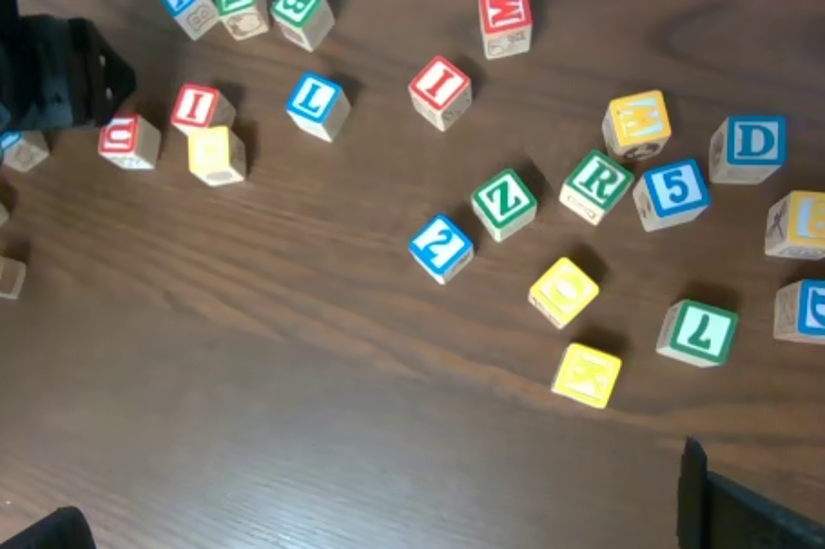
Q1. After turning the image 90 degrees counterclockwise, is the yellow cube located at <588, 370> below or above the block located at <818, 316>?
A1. Below

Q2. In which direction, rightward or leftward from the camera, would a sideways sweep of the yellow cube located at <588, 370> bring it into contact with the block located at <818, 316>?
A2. Rightward

